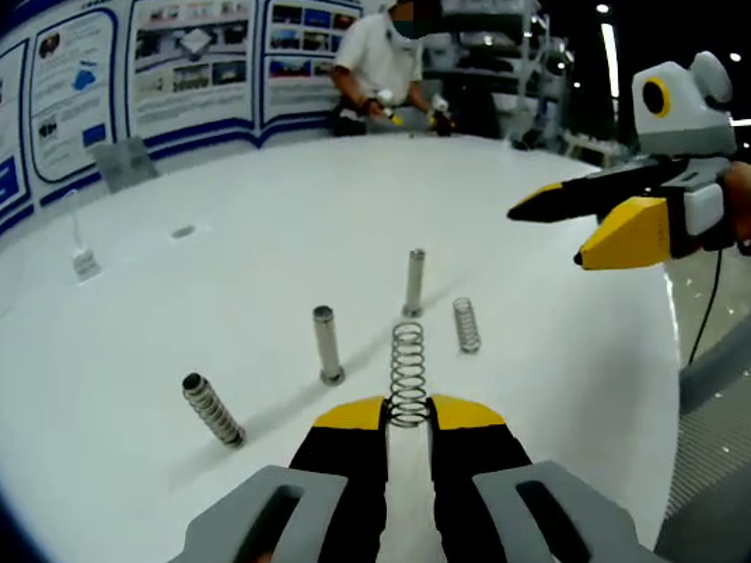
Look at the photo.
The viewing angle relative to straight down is 55°.
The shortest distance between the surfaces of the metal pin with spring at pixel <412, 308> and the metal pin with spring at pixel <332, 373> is 8 cm.
